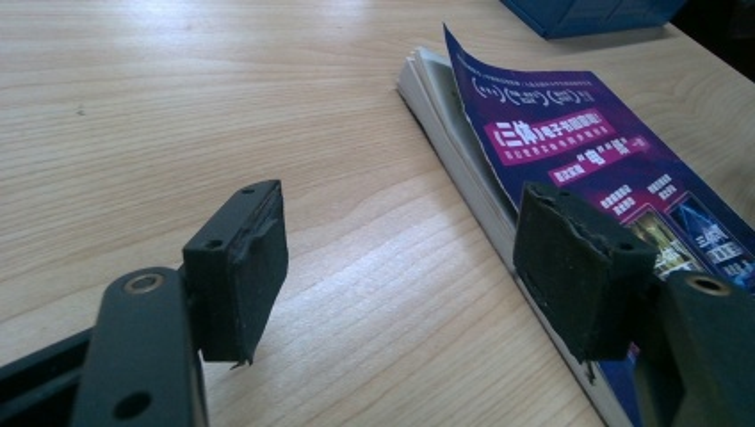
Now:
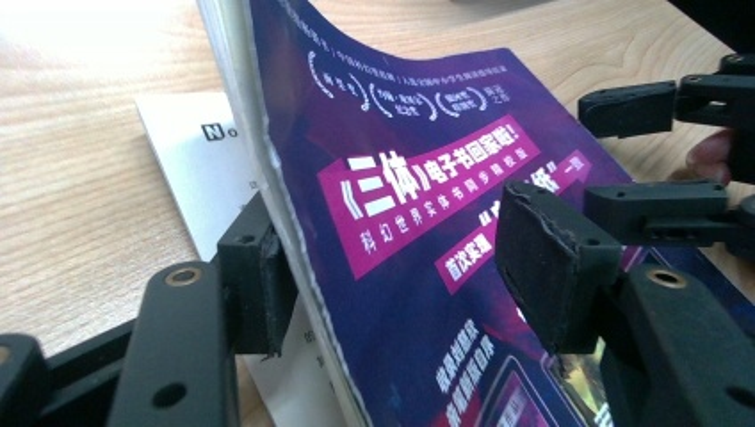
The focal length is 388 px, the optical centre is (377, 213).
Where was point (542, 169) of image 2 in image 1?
[617, 140]
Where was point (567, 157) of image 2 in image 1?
[634, 137]
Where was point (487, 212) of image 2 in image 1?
[582, 155]
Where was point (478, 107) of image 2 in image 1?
[574, 101]
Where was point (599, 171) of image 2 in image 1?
[655, 150]
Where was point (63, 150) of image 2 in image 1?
[360, 91]
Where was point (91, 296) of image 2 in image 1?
[389, 155]
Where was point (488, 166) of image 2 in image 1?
[583, 132]
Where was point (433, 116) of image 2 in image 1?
[546, 103]
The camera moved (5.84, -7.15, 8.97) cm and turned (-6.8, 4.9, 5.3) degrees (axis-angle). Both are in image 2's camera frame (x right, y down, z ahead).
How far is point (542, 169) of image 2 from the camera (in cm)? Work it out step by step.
In image 1: (617, 140)
Lens distortion: small
Without the rotation = (617, 140) rotated by (6.8, -4.9, -5.3) degrees = (571, 75)
Shift in y = 75 - 169 = -94 px
Pixels from centre = 75 - 213 = -138 px
Depth = (focal length * move down - pixels from centre * move ahead) / shift = (388 * (-7.15) - (-138) * 8.97) / (-94) = (-2774.2 - (-1237.86)) / (-94) = -1536.34 / (-94) = 16.3 cm
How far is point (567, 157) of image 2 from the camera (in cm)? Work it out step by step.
In image 1: (634, 137)
Lens distortion: small
Without the rotation = (634, 137) rotated by (6.8, -4.9, -5.3) degrees = (586, 71)
Shift in y = 71 - 157 = -86 px
Pixels from centre = 71 - 213 = -142 px
Depth = (focal length * move down - pixels from centre * move ahead) / shift = (388 * (-7.15) - (-142) * 8.97) / (-86) = (-2774.2 - (-1273.74)) / (-86) = -1500.46 / (-86) = 17.4 cm
